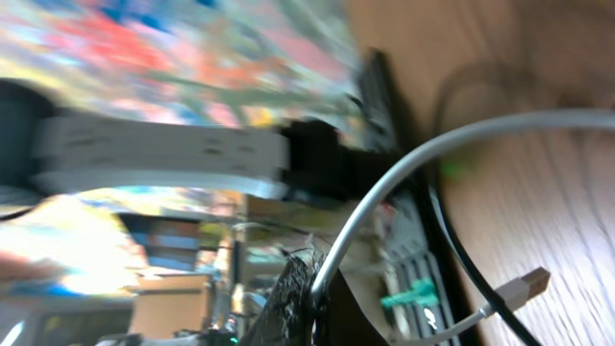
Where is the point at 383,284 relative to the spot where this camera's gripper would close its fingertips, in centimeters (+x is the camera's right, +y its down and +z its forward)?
(9.9, 10.6, 29.3)

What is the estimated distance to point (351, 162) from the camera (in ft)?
1.131

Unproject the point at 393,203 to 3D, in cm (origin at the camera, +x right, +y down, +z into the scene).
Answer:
(10.5, 3.7, 36.7)

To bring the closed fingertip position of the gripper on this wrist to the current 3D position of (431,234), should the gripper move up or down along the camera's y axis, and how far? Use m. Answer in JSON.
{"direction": "down", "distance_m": 0.031}

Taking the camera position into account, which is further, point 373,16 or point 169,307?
point 169,307

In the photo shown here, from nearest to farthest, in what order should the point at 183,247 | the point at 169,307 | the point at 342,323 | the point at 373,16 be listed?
1. the point at 342,323
2. the point at 373,16
3. the point at 183,247
4. the point at 169,307

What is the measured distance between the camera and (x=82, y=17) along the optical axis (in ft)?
2.513

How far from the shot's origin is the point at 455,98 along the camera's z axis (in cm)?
32.4

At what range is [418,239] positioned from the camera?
0.324 meters

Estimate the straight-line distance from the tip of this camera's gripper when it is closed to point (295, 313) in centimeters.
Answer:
2.9

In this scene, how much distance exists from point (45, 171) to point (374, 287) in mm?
363

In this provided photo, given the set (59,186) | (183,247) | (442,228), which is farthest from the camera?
(183,247)

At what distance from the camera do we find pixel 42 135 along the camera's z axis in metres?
0.250

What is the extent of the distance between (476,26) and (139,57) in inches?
34.20

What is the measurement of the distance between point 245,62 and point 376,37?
20.89 inches

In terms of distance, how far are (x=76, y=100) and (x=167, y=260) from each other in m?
1.243

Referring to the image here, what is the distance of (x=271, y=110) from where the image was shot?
1.099 meters

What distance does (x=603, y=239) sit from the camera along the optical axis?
198 millimetres

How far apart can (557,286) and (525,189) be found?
73mm

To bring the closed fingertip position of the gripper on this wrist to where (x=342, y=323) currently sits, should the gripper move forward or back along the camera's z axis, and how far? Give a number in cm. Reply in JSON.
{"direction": "back", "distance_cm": 3.2}

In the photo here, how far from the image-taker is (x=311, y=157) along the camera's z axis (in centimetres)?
32.2

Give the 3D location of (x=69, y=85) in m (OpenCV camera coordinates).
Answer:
(-0.709, -0.261, 0.931)

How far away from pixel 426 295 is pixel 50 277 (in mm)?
3199

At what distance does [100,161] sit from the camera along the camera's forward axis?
258 millimetres

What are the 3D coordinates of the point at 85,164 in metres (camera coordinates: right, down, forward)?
(-0.180, -0.005, 0.254)

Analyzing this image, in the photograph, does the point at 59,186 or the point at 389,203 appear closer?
the point at 59,186

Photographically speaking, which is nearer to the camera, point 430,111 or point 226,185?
point 226,185
